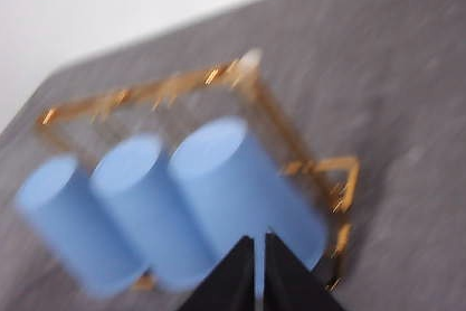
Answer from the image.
how far left-right is the blue cup @ [132, 184] relative to the hand
Tell me briefly.
My estimate is 8.6 centimetres to the left.
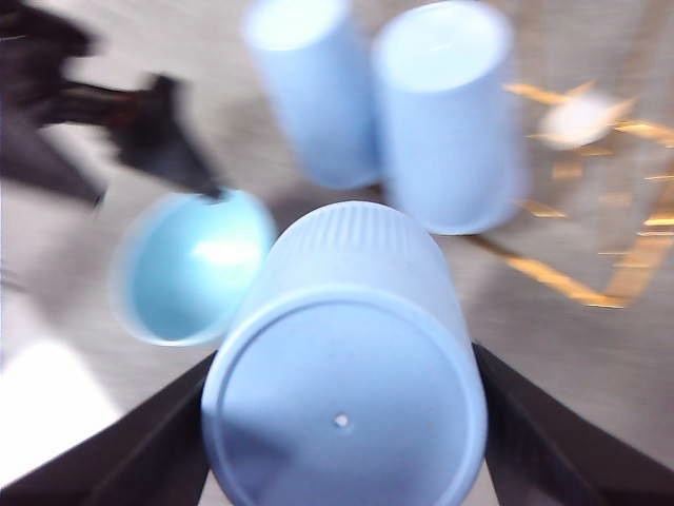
how far left-right is the blue cup @ [187, 263] relative to the hand
Tell me briefly.
My estimate is 12.5 centimetres to the left.
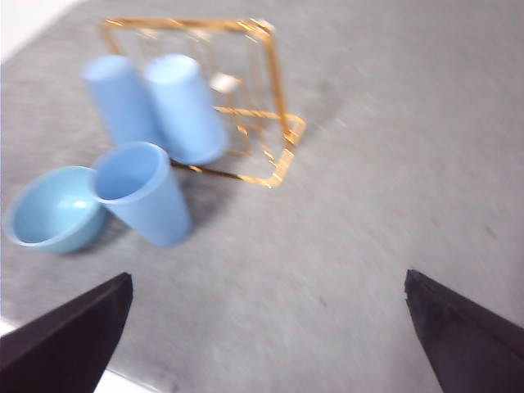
how far left-right is the blue cup @ [123, 186] relative to the hand
Tell me briefly.
My estimate is 16.1 centimetres to the left.
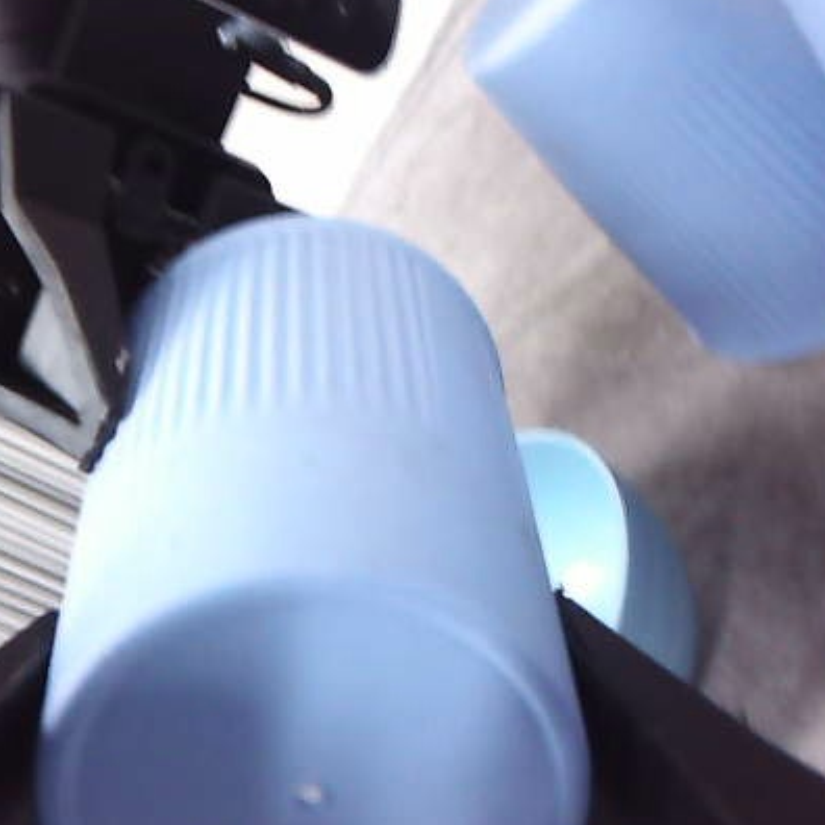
how far left-right is the blue cup @ [586, 557] relative to the hand
Tell me briefly.
My estimate is 9.0 centimetres to the right.
